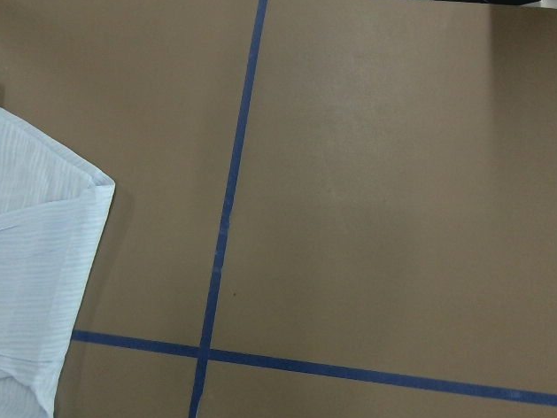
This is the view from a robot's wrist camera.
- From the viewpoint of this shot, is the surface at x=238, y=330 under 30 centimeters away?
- no
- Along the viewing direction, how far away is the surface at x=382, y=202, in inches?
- ~16.0 inches
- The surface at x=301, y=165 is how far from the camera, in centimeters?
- ~42.2 centimeters
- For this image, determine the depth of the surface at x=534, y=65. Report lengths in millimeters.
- ~430 millimeters
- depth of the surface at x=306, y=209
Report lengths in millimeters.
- ~411 millimeters
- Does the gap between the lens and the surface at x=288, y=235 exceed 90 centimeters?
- no
